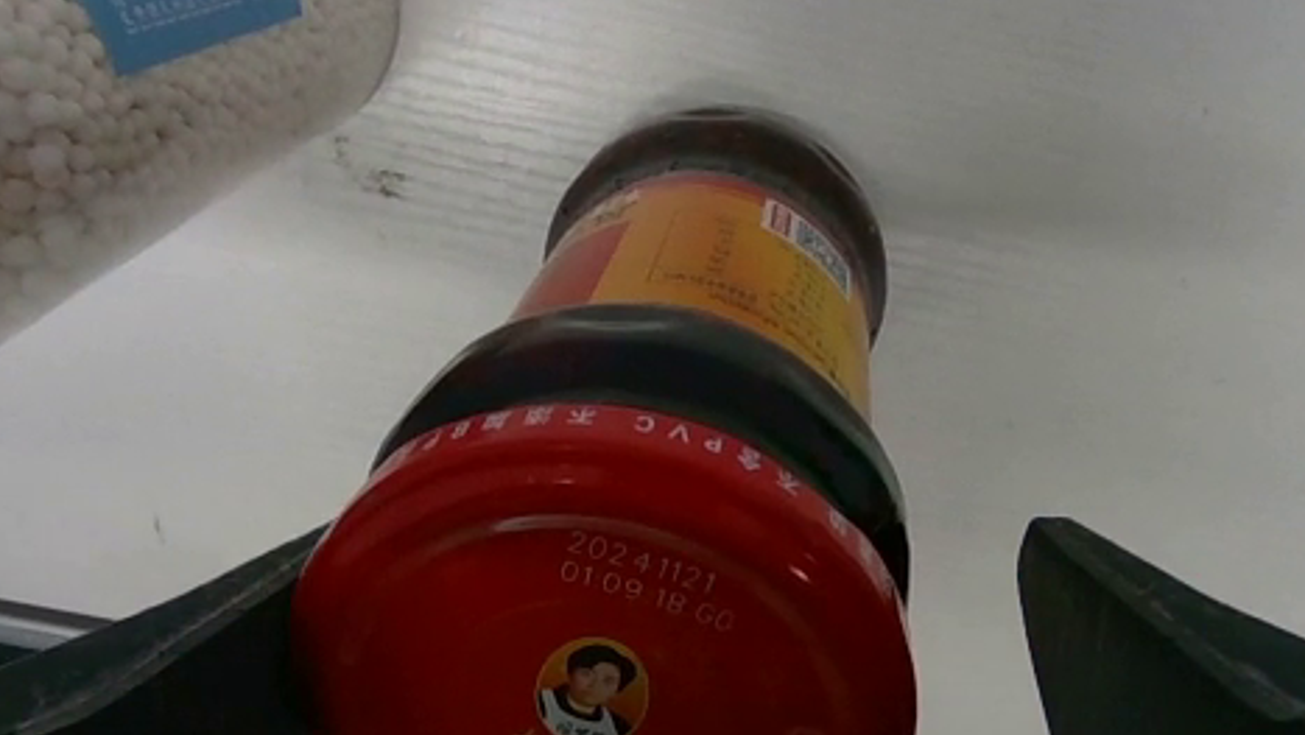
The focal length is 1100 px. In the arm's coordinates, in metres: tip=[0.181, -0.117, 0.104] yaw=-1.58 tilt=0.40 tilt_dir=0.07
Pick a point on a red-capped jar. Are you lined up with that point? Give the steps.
Red-capped jar: at (602, 644)
Where the gripper would land: (709, 536)
Gap right in the picture ≈ -0.007 m
Gap up in the picture ≈ 0.015 m (as if seen from straight overhead; perspective puts the point's pixel below the landing spot)
Picture right, in the arm's axes = (cos(yaw), sin(yaw)) = (cos(-1.58), sin(-1.58)) = (-0.009, -1.000)
Picture up, in the arm's axes = (-sin(yaw), cos(yaw)) = (1.000, -0.009)
Move = gap right * picture right + gap up * picture up = -0.007 * (-0.009, -1.000) + 0.015 * (1.000, -0.009) = (0.015, 0.007) m
New position = tip + move = (0.181, -0.117) + (0.015, 0.007) = (0.196, -0.110) m
Length of the move = sqrt(0.015^2 + 0.007^2) = 0.017 m
Lined up (within 0.02 m)? 0.017 < 0.02, so yes
